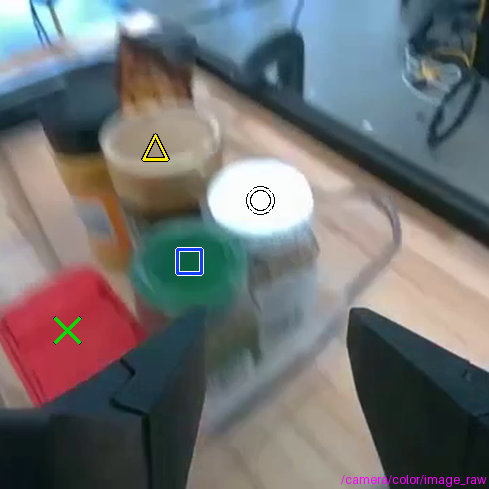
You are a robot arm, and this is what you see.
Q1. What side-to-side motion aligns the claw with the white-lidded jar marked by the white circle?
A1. left by 5 millimetres

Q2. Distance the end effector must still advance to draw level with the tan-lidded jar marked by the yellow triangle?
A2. roughly 115 millimetres

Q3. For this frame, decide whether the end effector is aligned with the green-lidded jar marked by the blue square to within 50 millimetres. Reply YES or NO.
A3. YES

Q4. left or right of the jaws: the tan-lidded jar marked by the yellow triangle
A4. left

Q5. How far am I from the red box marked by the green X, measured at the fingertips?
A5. roughly 106 millimetres

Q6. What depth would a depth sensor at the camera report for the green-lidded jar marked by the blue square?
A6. roughly 165 millimetres

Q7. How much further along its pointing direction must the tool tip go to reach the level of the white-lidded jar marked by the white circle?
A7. roughly 85 millimetres

